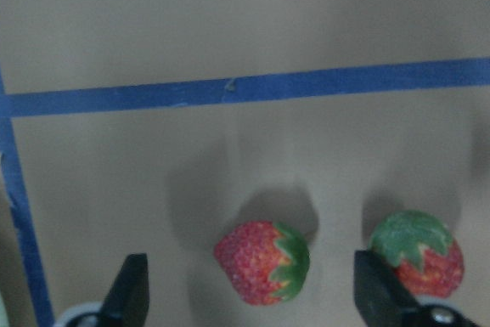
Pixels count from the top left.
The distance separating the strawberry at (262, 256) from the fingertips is 1.1in.
